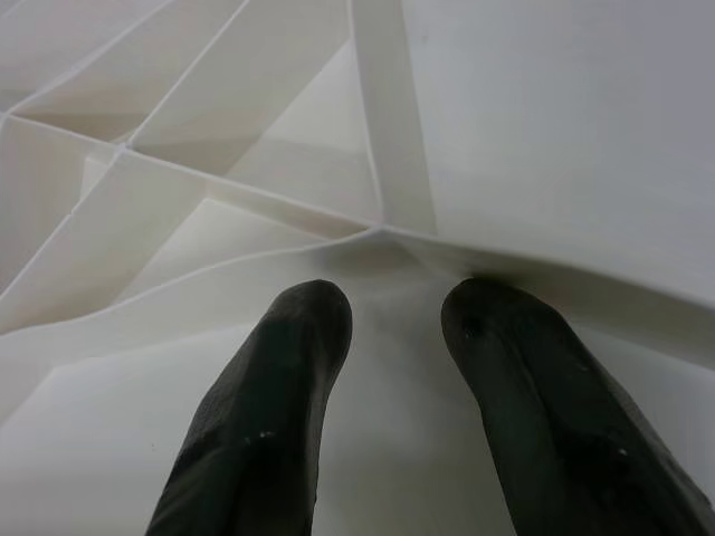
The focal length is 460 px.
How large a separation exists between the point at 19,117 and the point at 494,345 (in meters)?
0.182

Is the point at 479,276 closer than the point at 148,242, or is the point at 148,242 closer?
the point at 479,276

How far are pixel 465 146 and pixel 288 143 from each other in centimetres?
6.5

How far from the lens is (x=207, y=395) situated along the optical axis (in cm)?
6.8

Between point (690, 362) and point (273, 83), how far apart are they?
0.462 feet

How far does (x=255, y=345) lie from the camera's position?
71mm

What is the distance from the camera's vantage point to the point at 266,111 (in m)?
0.160

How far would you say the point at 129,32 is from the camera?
154 mm

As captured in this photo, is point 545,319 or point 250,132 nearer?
point 545,319

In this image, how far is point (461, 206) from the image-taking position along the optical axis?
0.112 metres

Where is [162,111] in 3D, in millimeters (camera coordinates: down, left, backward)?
(-49, 63, -145)

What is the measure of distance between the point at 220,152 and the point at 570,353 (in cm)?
13.2

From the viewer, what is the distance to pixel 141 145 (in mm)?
149

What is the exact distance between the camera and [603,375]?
0.205 feet

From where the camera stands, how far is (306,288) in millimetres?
91

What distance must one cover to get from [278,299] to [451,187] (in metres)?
0.054

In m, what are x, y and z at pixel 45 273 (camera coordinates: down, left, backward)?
(0.003, 0.102, -0.148)

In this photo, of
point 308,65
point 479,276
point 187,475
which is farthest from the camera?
point 308,65

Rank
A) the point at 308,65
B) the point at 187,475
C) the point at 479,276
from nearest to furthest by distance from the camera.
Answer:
the point at 187,475, the point at 479,276, the point at 308,65

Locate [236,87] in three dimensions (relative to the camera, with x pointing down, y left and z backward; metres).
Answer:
(-0.059, 0.041, -0.152)

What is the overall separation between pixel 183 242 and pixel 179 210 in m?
0.012

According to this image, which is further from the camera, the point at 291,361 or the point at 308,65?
the point at 308,65

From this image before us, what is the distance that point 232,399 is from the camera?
6.3cm
